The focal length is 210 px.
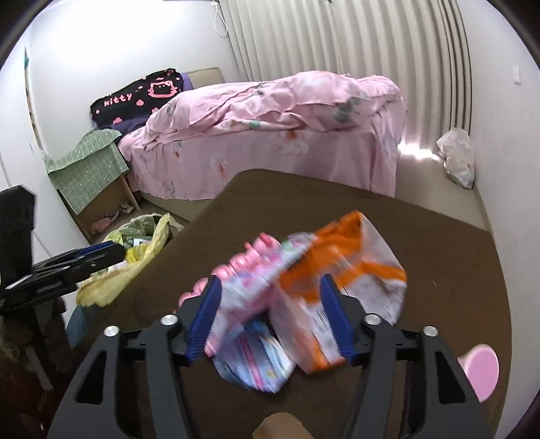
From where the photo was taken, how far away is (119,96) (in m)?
1.24

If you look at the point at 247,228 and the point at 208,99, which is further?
the point at 208,99

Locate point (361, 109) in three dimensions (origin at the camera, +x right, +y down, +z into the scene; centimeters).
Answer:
(18.4, -23.9, 34.7)

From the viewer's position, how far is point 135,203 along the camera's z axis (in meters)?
1.53

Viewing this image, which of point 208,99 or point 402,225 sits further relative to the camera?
point 208,99

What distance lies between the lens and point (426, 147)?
1507 mm

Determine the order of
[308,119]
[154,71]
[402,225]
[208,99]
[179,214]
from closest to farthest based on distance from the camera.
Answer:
1. [402,225]
2. [308,119]
3. [208,99]
4. [179,214]
5. [154,71]

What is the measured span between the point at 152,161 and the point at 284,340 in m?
1.22

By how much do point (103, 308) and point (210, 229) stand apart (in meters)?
0.21

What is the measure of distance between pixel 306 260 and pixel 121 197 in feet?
6.69

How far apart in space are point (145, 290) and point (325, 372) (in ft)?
0.77

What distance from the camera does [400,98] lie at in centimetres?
88.5

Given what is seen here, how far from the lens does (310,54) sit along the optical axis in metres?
1.62

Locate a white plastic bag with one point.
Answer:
(457, 158)

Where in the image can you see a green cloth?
(90, 168)

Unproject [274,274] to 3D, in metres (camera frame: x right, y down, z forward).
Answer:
(0.003, 0.041, 0.176)

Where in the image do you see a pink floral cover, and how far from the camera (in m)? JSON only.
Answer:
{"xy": [270, 134], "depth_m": 0.490}

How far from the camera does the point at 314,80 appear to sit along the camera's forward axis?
1.169ft

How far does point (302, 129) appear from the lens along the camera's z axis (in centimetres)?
43.3

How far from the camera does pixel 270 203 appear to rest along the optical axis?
0.35 m
